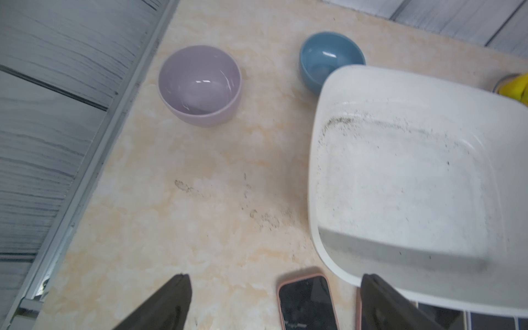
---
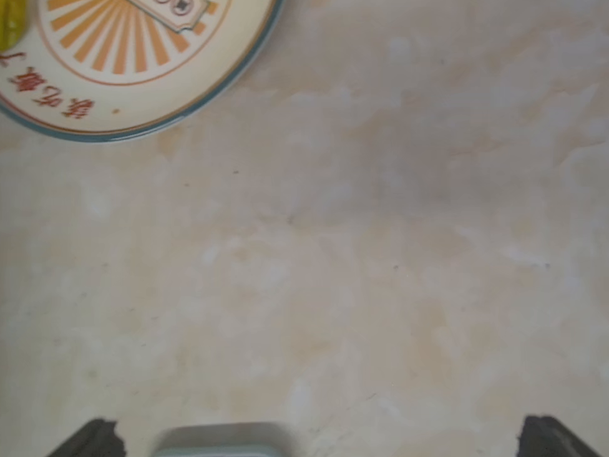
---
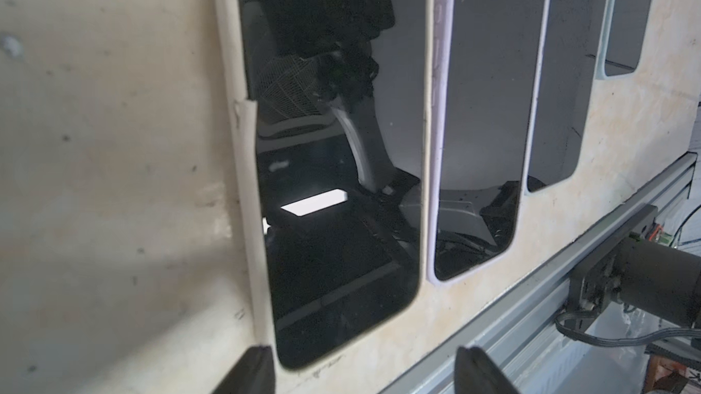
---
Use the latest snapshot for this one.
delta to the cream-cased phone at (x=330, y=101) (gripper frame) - Left by 7 mm, up by 52 mm, forward by 44 mm
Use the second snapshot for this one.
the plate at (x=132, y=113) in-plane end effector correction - Left by 105 mm, up by 16 mm
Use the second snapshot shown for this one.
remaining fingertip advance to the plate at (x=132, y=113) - 153 mm
